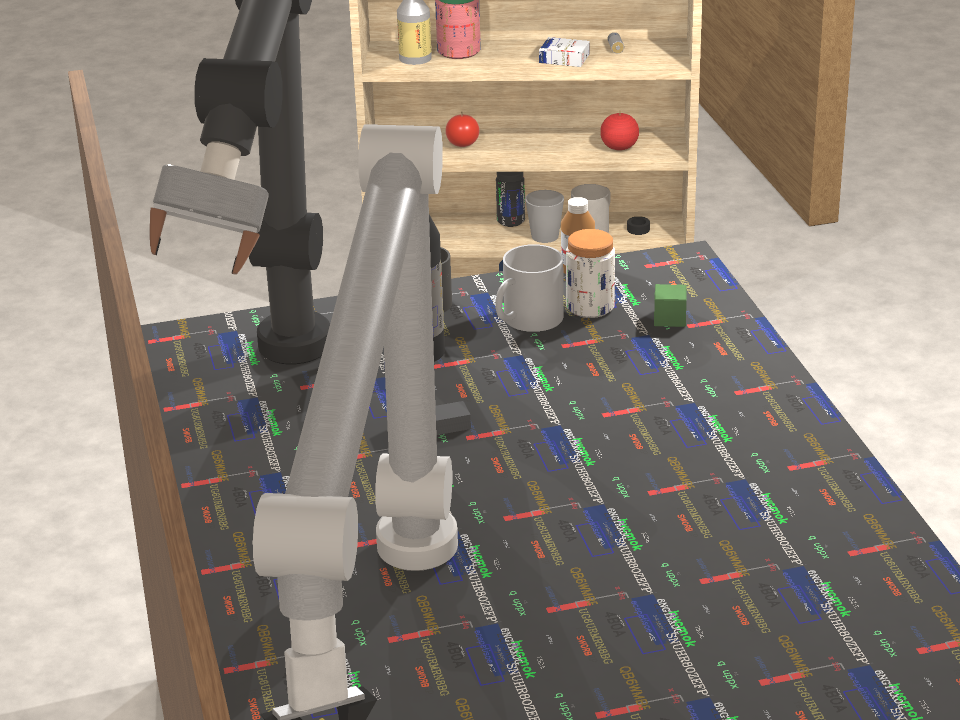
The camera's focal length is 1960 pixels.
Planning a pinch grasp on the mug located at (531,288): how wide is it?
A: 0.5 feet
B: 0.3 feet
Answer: B
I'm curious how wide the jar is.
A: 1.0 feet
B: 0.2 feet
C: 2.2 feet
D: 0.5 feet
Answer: B
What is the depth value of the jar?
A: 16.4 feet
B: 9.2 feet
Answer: B
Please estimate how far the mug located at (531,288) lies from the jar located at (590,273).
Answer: 0.3 feet
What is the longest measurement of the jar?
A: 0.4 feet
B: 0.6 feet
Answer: A
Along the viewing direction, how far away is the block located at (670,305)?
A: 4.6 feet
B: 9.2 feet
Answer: B
